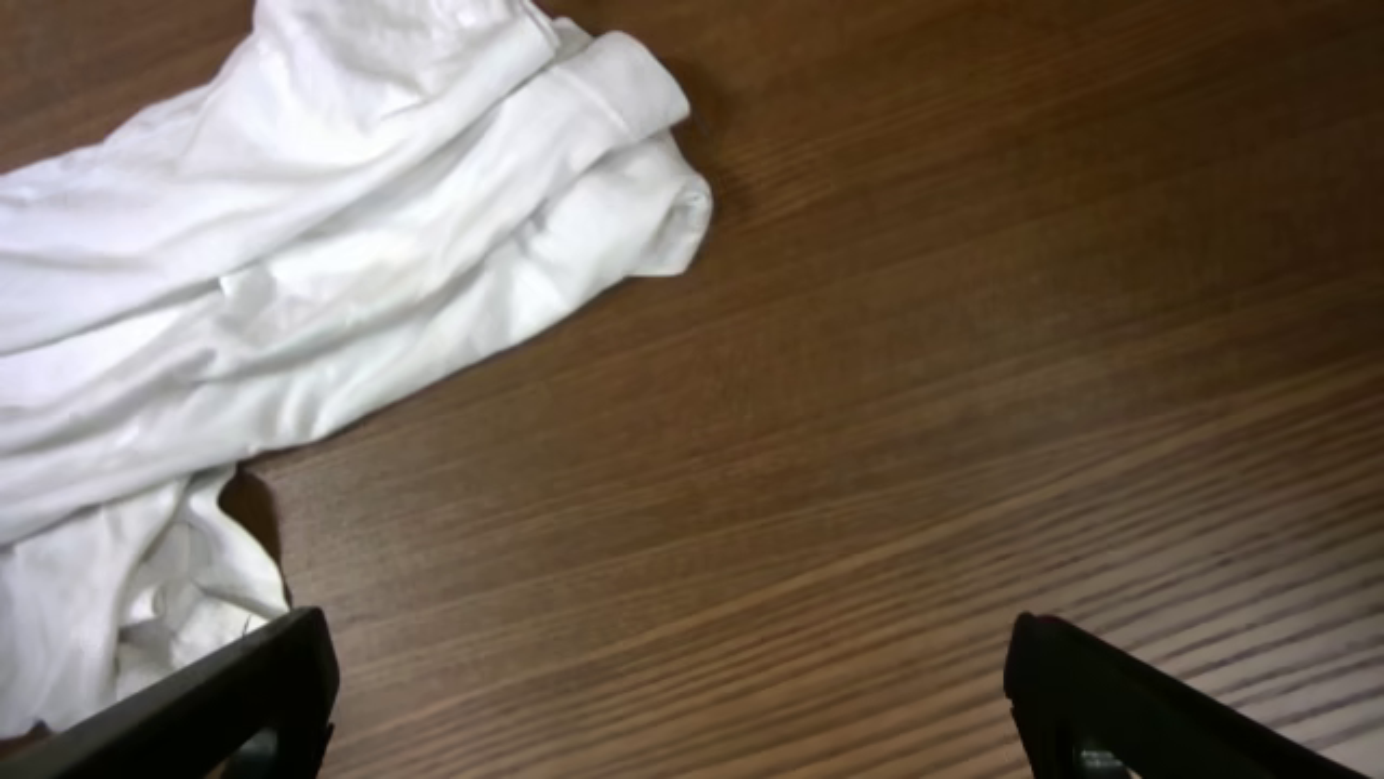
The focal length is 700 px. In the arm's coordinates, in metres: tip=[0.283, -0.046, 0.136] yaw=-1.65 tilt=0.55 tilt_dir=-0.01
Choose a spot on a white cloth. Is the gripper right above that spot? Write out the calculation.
White cloth: at (353, 215)
Going straight down, the gripper lands at: (705, 542)
Gap right in the picture: about -0.132 m
Gap up in the picture: about 0.117 m
Picture right, in the arm's axes = (cos(yaw), sin(yaw)) = (cos(-1.65), sin(-1.65)) = (-0.079, -0.997)
Picture up, in the arm's axes = (-sin(yaw), cos(yaw)) = (0.997, -0.079)
Move = gap right * picture right + gap up * picture up = -0.132 * (-0.079, -0.997) + 0.117 * (0.997, -0.079) = (0.127, 0.122) m
New position = tip + move = (0.283, -0.046) + (0.127, 0.122) = (0.410, 0.076) m
Distance to move = sqrt(0.127^2 + 0.122^2) = 0.176 m
Lined up (within 0.02 m)? 0.176 >= 0.02, so no
